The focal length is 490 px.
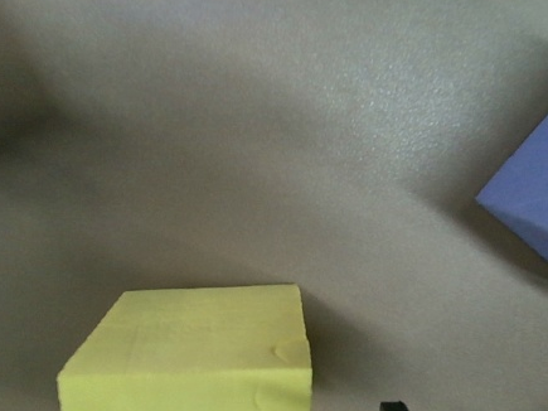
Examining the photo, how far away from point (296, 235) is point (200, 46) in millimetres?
69

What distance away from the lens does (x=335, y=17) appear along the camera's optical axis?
0.16 m

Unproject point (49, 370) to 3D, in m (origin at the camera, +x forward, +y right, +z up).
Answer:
(0.180, -0.085, -0.062)

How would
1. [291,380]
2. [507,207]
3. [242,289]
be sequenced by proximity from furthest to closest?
[242,289] > [507,207] > [291,380]

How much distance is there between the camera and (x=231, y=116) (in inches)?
6.38

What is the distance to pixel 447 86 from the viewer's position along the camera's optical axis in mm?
159

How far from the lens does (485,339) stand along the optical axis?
6.88 inches

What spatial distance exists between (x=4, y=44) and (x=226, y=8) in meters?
0.07

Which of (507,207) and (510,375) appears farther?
(510,375)

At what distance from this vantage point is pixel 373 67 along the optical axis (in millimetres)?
159

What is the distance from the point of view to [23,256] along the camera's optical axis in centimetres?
17.2

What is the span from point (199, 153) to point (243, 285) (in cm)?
4.9

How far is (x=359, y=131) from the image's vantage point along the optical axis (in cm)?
16.2

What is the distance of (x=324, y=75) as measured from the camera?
0.523ft

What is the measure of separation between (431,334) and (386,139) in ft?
0.24

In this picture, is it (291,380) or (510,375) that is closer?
(291,380)

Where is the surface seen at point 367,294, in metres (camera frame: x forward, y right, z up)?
(0.172, 0.033, -0.032)

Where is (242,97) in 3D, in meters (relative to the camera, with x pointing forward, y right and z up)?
(0.161, -0.010, 0.035)

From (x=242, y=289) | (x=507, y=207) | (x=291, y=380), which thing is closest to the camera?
(x=291, y=380)

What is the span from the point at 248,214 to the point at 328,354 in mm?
60

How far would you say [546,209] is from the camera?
128 millimetres

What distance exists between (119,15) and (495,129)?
0.13m
